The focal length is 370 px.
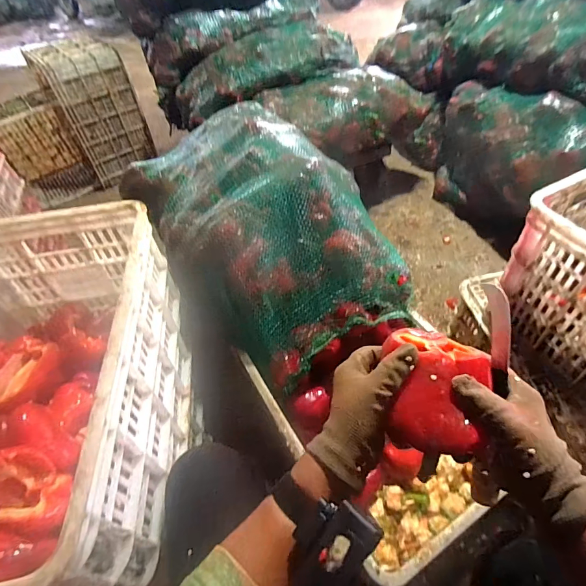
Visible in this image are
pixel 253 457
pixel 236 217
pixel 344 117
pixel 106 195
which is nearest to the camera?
pixel 236 217

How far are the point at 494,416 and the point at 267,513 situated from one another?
0.198m

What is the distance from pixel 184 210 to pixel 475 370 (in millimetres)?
651

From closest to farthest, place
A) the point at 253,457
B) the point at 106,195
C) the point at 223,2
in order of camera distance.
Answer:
1. the point at 253,457
2. the point at 223,2
3. the point at 106,195

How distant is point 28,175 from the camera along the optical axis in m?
1.778

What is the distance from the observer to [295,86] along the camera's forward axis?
4.263 feet

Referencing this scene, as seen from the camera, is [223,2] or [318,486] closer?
[318,486]

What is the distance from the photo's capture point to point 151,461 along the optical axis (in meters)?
0.484

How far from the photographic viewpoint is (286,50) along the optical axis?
4.327 ft

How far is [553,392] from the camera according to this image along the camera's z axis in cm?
64.4

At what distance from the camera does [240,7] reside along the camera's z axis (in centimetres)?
141.6

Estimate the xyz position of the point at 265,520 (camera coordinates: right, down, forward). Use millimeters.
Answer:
(-21, 181, 299)

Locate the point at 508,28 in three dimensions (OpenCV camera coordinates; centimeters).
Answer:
(67.1, -82.1, 109.6)

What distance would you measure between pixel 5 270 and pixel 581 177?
0.988 meters

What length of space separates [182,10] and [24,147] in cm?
96.5

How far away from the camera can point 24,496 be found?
1.535 feet

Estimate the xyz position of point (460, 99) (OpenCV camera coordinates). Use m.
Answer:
(0.597, -0.687, 1.267)

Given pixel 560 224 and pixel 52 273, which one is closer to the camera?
pixel 560 224

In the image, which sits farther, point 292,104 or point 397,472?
point 292,104

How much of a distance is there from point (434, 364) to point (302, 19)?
1.668 meters

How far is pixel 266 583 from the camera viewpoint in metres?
0.275

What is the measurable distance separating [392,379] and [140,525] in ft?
1.116

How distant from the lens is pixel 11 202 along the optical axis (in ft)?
3.722
